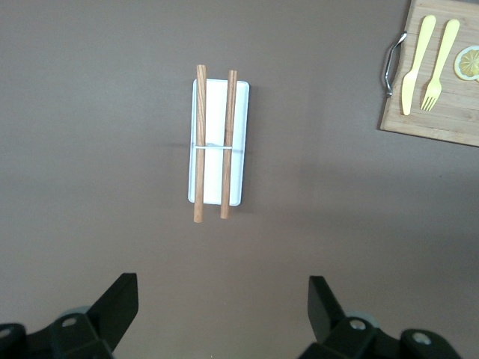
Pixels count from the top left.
TCP to the white tray near (x=217, y=87), side/vertical/depth components, in m? Roughly is fine. Answer in a sentence.
From the current fingertip position, the white tray near (x=217, y=87) is reached by moving 0.04 metres to the left, 0.21 metres up and 0.40 metres forward.

